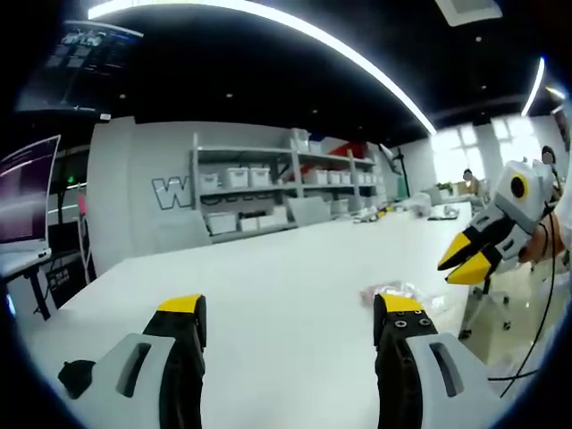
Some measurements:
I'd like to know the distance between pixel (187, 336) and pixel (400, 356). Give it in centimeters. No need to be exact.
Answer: The distance is about 9 centimeters.
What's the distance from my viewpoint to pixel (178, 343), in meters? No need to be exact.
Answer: It's 0.06 meters away.
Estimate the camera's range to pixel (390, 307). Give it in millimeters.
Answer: Maybe 84 millimeters.
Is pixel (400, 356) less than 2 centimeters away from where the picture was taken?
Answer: No.
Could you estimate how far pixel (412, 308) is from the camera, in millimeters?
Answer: Somewhere near 78 millimeters.
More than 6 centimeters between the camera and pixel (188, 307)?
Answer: Yes.
